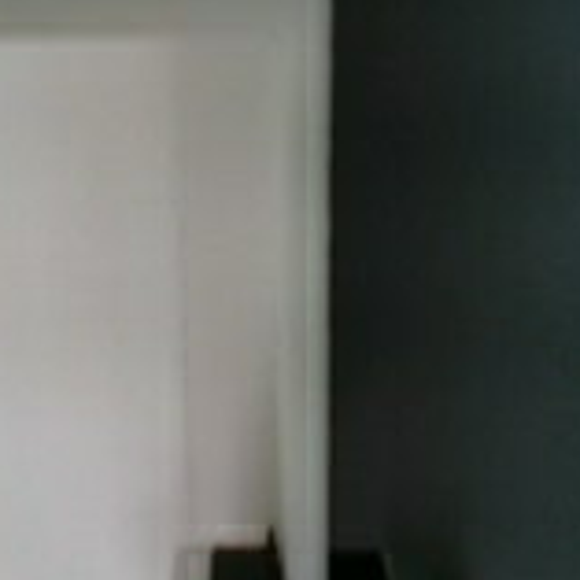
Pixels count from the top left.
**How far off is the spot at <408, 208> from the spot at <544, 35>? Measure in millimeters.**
about 47mm

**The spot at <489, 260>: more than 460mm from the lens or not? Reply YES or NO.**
NO

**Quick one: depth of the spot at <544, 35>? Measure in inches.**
about 6.9in

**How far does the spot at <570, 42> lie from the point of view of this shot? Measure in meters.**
about 0.177m

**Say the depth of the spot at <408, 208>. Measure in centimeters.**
about 18.2cm

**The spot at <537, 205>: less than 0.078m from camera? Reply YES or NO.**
NO

